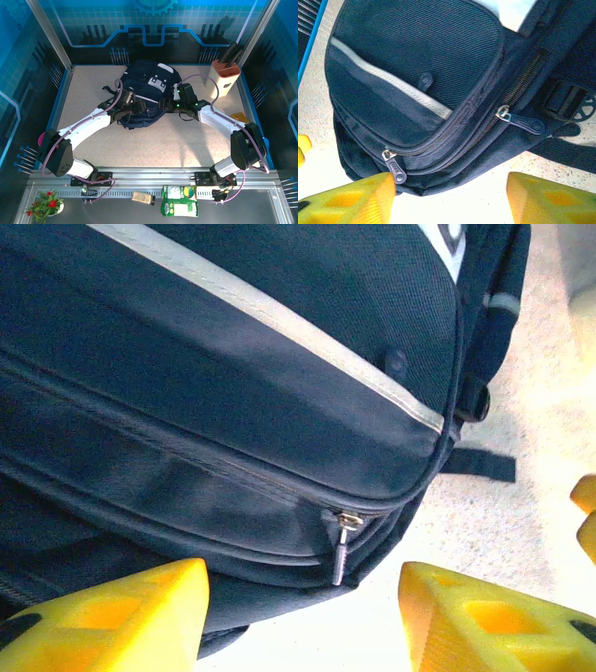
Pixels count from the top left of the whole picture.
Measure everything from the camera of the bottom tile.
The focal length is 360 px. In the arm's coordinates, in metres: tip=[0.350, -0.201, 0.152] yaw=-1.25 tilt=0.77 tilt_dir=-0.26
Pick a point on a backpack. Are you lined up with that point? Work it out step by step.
Backpack: at (233, 383)
Going straight down, the gripper lands at: (231, 550)
Offset right in the picture: about -0.009 m
Offset up in the picture: about 0.063 m
Picture right, in the arm's axes = (cos(yaw), sin(yaw)) = (cos(-1.25), sin(-1.25)) = (0.315, -0.949)
Picture up, in the arm's axes = (-sin(yaw), cos(yaw)) = (0.949, 0.315)
Move = offset right * picture right + offset up * picture up = -0.009 * (0.315, -0.949) + 0.063 * (0.949, 0.315) = (0.057, 0.028) m
Goal = tip + move = (0.350, -0.201) + (0.057, 0.028) = (0.407, -0.173) m
Distance to move = sqrt(0.057^2 + 0.028^2) = 0.064 m
Lined up (within 0.02 m)? 0.064 >= 0.02, so no
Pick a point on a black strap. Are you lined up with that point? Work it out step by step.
Black strap: at (480, 465)
Going straight down, the gripper lands at: (231, 550)
Offset right in the picture: about 0.249 m
Offset up in the picture: about 0.052 m
Picture right, in the arm's axes = (cos(yaw), sin(yaw)) = (cos(-1.25), sin(-1.25)) = (0.315, -0.949)
Picture up, in the arm's axes = (-sin(yaw), cos(yaw)) = (0.949, 0.315)
Move = offset right * picture right + offset up * picture up = 0.249 * (0.315, -0.949) + 0.052 * (0.949, 0.315) = (0.128, -0.220) m
Goal = tip + move = (0.350, -0.201) + (0.128, -0.220) = (0.478, -0.421) m
Distance to move = sqrt(0.128^2 + (-0.220)^2) = 0.255 m
Lined up (within 0.02 m)? 0.255 >= 0.02, so no
